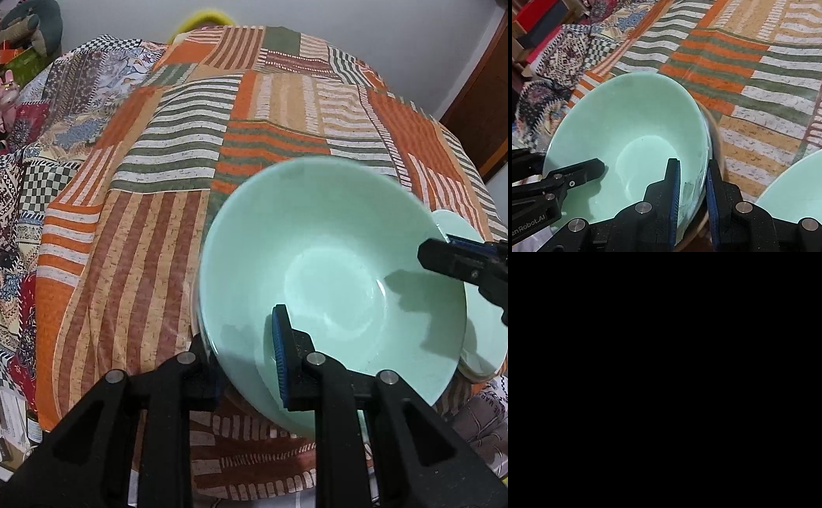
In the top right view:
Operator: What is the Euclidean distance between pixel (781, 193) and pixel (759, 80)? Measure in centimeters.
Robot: I get 10.4 cm.
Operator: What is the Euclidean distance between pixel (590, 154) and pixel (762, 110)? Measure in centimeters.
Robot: I get 14.5 cm.
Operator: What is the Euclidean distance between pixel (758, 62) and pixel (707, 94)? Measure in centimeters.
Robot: I get 6.0 cm.
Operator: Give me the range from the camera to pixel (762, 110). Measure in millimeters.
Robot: Roughly 165 mm.
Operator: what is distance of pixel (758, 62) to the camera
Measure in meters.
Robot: Around 0.188 m.
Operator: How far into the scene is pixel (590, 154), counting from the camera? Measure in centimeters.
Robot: Close to 16.8 cm.
